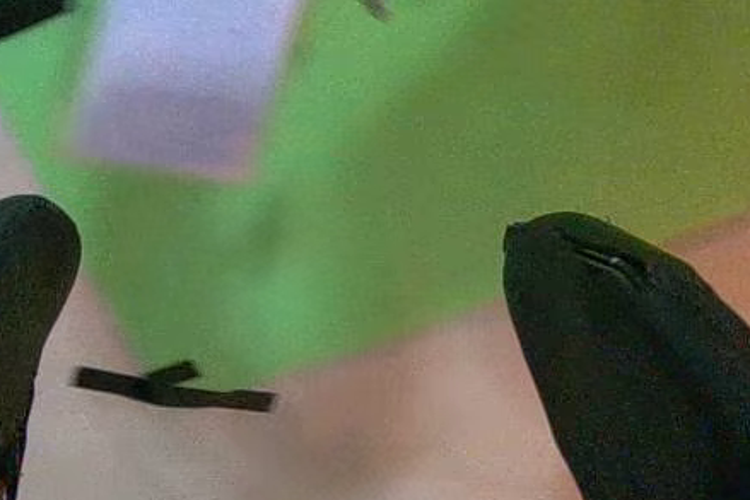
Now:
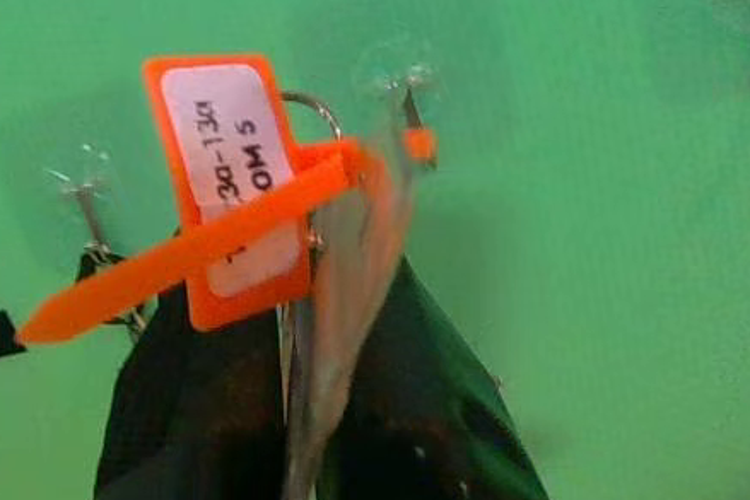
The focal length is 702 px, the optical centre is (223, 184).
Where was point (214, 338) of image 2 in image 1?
on the gripper
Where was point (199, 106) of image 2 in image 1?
out of view
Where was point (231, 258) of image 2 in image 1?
out of view
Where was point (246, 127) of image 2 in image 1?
out of view
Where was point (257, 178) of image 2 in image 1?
out of view
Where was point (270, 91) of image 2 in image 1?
out of view
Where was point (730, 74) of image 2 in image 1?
out of view
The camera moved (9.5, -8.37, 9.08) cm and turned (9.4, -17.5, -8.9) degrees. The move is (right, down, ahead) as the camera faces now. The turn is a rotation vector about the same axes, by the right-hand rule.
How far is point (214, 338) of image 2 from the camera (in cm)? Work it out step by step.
Match in image 1: it moves with the camera, so can't triangulate
Depth by eye ≈ 7.1 cm
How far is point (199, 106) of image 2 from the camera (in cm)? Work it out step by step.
Match in image 1: out of view, so can't triangulate
Depth by eye ≈ 8.9 cm
